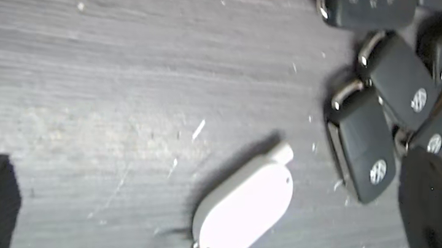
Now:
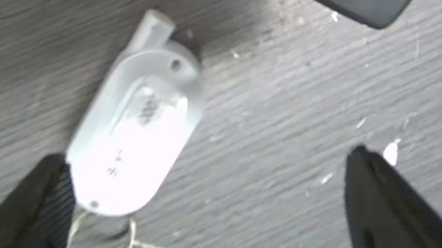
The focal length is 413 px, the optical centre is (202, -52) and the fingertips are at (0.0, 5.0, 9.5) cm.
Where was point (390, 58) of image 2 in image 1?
[343, 223]
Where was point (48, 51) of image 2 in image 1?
[226, 136]
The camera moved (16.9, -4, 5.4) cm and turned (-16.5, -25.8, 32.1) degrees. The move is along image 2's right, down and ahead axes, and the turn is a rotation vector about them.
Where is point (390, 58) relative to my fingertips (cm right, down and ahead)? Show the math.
In image 1: (343, 223)
Lens distortion: small
With the camera's turn undone = (343, 223) rotated by (16.5, 25.8, -32.1) degrees = (705, -48)
Disparity in x = 705 − 390 = 315 px
Pixels from centre = 705 − 202 = 503 px
Depth = (focal length × move right − pixels from centre × move ahead) ÷ disparity = (413 × 16.9 − 503 × 5.4) ÷ 315 = (6979.7 − 2716.2) ÷ 315 = 4263.5 ÷ 315 = 13.5 cm
Right of the camera ≈ 6.1 cm
Down from the camera ≈ 3.4 cm
Offset = (right, down, depth) − fingertips = (6.1, 3.4, 13.5) − (0.0, 5.0, 9.5) = (6.1, -1.6, 4.0) cm
If I closed now, would that point be between the fingertips? no
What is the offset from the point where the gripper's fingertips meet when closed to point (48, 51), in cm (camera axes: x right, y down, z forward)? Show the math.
In image 1: (226, 136)
Lens distortion: small
With the camera's turn undone = (226, 136) rotated by (16.5, 25.8, -32.1) degrees = (492, -69)
Disparity in x = 492 − 48 = 444 px
Pixels from centre = 492 − 202 = 290 px
Depth = (focal length × move right − pixels from centre × move ahead) ÷ disparity = (413 × 16.9 − 290 × 5.4) ÷ 444 = (6979.7 − 1566) ÷ 444 = 5413.7 ÷ 444 = 12.2 cm
Right of the camera ≈ -4.6 cm
Down from the camera ≈ 2.9 cm
Offset = (right, down, depth) − fingertips = (-4.6, 2.9, 12.2) − (0.0, 5.0, 9.5) = (-4.6, -2.1, 2.7) cm
If I closed now, would that point be between the fingertips? no
